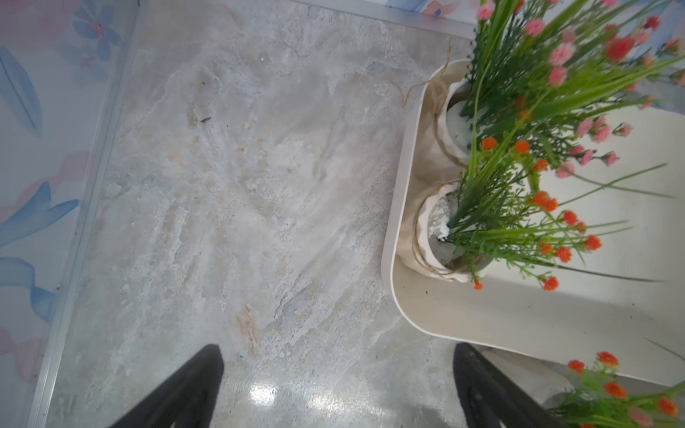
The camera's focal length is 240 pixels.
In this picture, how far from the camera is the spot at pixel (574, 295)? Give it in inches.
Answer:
11.9 inches
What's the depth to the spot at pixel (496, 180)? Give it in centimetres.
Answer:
18.4 centimetres
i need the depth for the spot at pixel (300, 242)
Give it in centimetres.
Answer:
28.9 centimetres
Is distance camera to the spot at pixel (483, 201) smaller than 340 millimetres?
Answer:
yes
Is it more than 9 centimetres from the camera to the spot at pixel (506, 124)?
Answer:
yes
